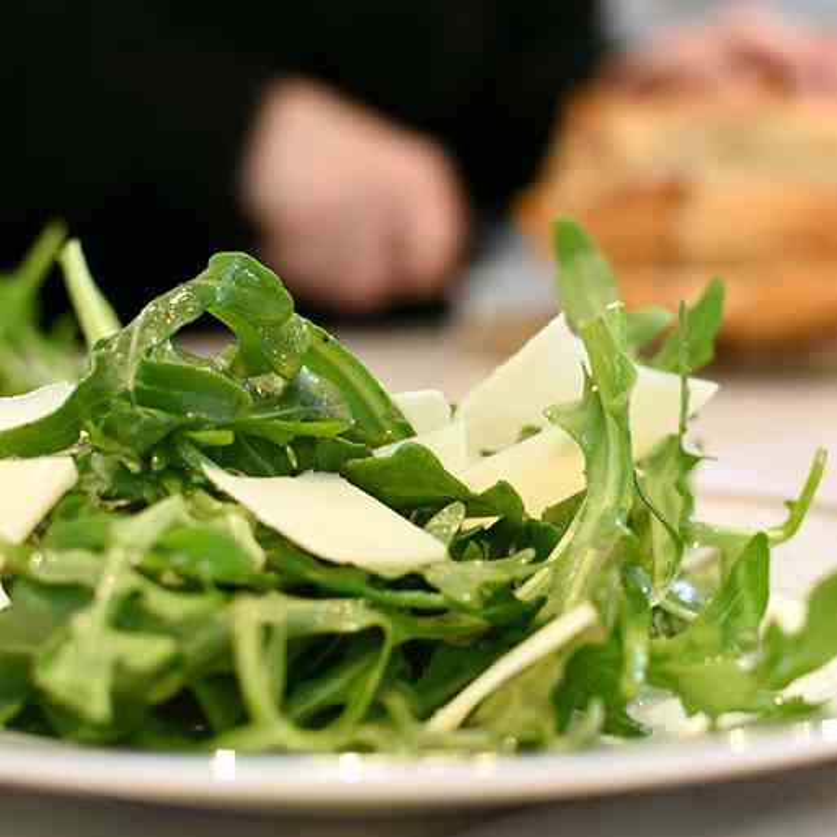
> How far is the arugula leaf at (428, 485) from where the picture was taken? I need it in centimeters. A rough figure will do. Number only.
45
